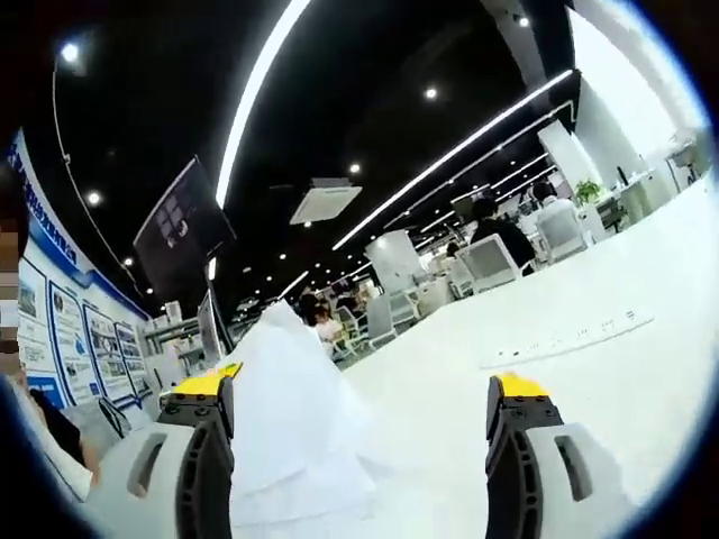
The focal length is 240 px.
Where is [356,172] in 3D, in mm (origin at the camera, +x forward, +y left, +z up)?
(3599, 57, 1632)

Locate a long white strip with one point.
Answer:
(562, 337)

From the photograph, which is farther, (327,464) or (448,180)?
(448,180)

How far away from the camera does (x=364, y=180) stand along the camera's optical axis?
3.892m

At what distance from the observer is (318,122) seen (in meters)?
2.305

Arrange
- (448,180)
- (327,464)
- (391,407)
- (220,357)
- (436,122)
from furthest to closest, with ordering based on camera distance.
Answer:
(448,180) > (436,122) > (220,357) > (391,407) > (327,464)

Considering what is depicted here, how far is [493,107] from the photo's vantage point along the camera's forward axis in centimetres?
277.2

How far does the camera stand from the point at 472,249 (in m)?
1.742

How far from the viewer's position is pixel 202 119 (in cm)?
149.5

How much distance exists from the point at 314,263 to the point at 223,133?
3694 mm

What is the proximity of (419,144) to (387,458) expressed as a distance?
4.049 m

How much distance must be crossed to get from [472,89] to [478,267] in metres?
2.711

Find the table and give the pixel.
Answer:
(607,393)

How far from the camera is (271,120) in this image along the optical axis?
198.2cm

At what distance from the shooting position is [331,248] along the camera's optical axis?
5.329m

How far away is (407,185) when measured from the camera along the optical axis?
4.360 metres

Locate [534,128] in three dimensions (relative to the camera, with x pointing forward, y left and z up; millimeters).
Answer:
(3526, -3983, 3306)

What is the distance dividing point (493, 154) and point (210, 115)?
5434 millimetres

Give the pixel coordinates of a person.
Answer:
(45, 449)

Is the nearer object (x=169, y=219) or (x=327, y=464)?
(x=327, y=464)
